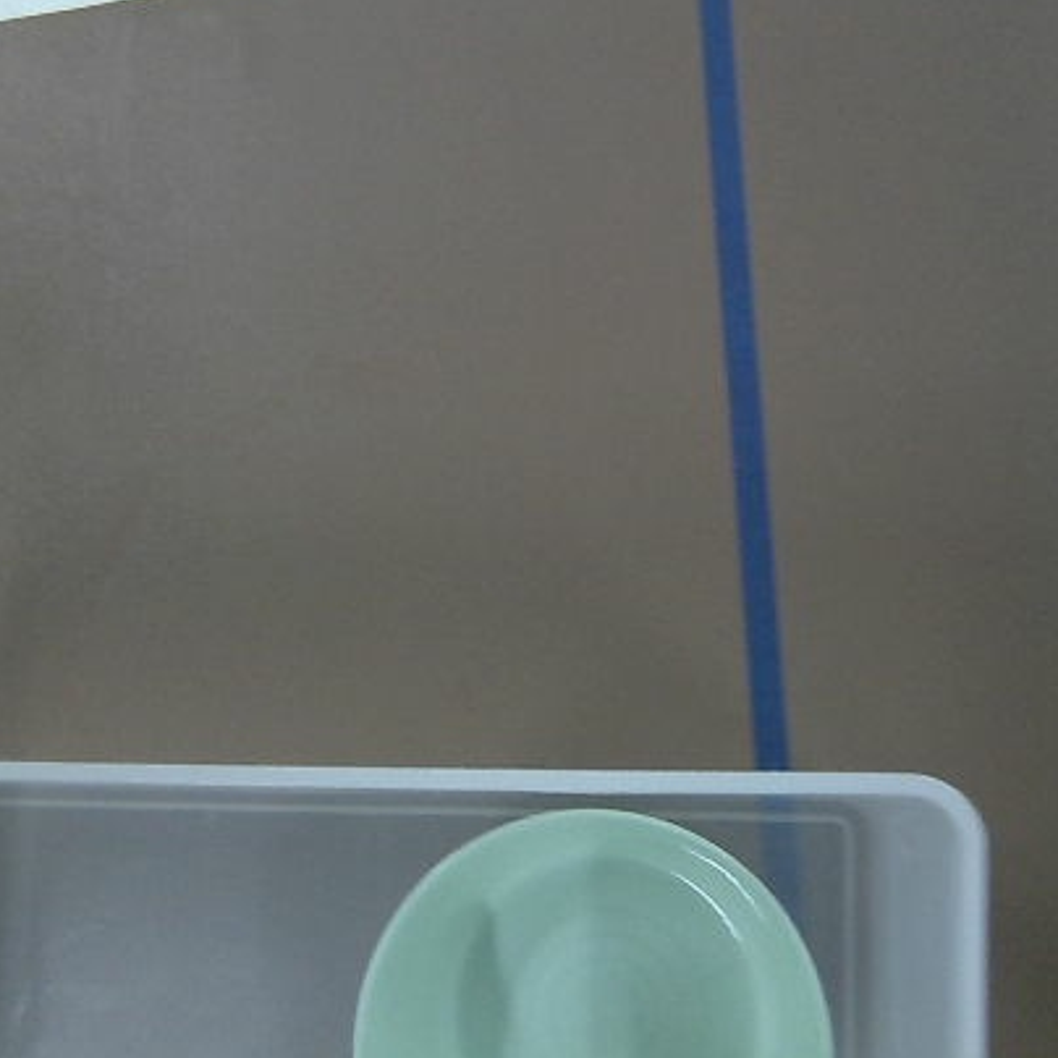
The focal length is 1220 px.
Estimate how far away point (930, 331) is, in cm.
34.6
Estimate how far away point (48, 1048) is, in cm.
35.1
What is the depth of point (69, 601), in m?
0.375
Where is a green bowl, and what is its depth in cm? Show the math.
Pixel: (585, 983)
Edges: (367, 978), (815, 978)
Span in the image = 815 - 367 = 448 px
True span: about 12.1 cm
Distance from the camera = focal length * true span / span in the image = 1220 * 12.1 / 448 = 33.0 cm
